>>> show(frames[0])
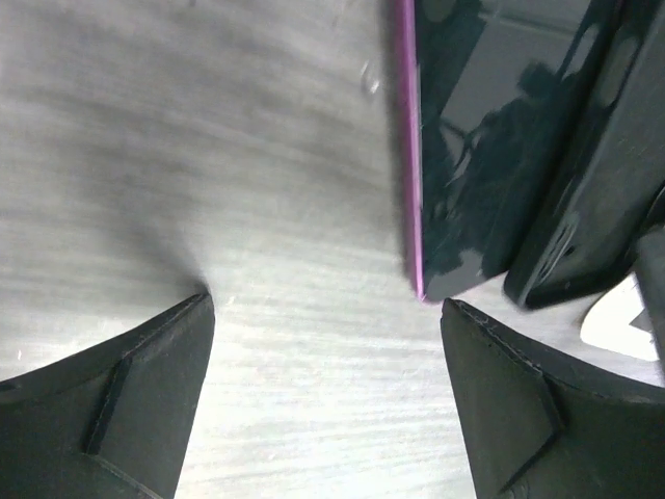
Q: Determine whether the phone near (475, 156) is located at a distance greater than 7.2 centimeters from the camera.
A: yep
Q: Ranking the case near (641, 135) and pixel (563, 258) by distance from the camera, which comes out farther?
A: pixel (563, 258)
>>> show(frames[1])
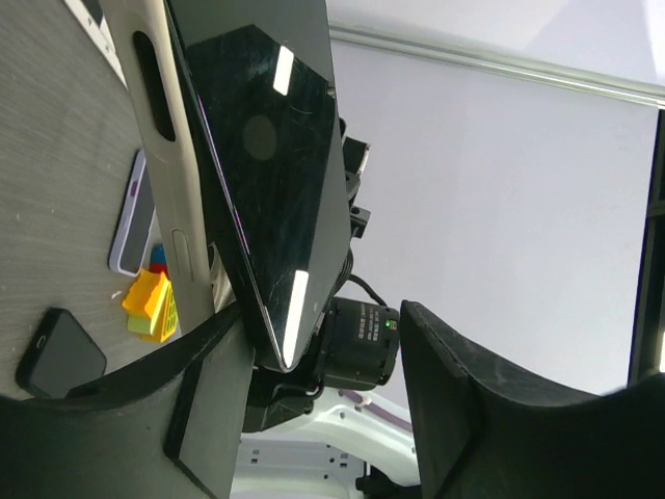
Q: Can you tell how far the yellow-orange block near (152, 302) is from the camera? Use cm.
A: 60.2 centimeters
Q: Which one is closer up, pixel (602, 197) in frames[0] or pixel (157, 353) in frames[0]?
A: pixel (157, 353) in frames[0]
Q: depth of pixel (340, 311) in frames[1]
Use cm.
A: 30.1 centimeters
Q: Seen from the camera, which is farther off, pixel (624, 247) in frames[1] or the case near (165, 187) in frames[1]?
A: pixel (624, 247) in frames[1]
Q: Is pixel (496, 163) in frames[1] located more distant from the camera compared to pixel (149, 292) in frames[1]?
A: yep
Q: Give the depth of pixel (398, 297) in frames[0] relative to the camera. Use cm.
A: 18.4 centimeters
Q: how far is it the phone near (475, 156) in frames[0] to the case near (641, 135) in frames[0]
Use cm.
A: 6.7 centimeters
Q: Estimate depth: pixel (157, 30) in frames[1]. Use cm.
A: 9.0 centimeters
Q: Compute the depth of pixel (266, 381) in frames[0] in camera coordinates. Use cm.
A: 18.7 centimeters
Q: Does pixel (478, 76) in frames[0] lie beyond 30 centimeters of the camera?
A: nope
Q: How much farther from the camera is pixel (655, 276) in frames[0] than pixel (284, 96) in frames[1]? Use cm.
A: 5.0 centimeters
